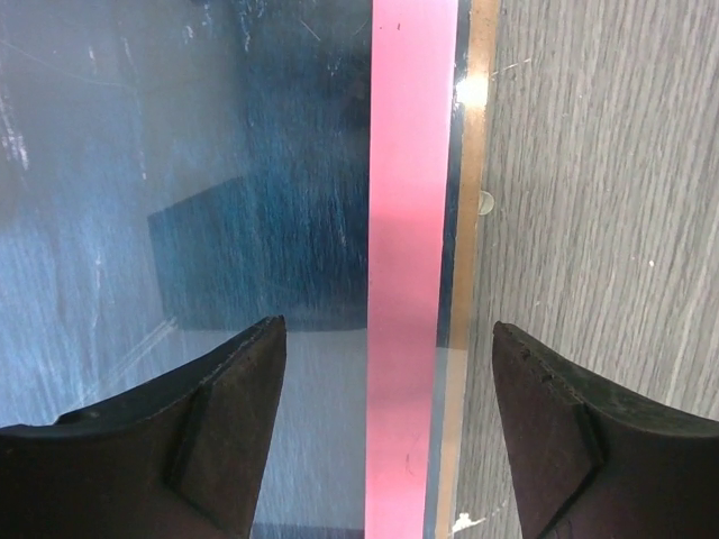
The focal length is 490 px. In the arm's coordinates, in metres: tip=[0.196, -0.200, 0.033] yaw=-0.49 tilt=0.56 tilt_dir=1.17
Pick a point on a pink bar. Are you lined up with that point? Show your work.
Pink bar: at (415, 23)
Where the gripper would land: (388, 330)
Gap right in the image ~ 0.007 m
Gap up in the image ~ 0.084 m
Image right, in the arm's axes = (cos(yaw), sin(yaw)) = (cos(-0.49), sin(-0.49)) = (0.882, -0.471)
Image up, in the arm's axes = (-sin(yaw), cos(yaw)) = (0.471, 0.882)
Move = gap right * image right + gap up * image up = 0.007 * (0.882, -0.471) + 0.084 * (0.471, 0.882) = (0.046, 0.071) m
Goal = tip + move = (0.196, -0.200) + (0.046, 0.071) = (0.242, -0.129) m
Distance to move = sqrt(0.046**2 + 0.071**2) = 0.085 m
Lined up (within 0.02 m)? 0.085 >= 0.02, so no
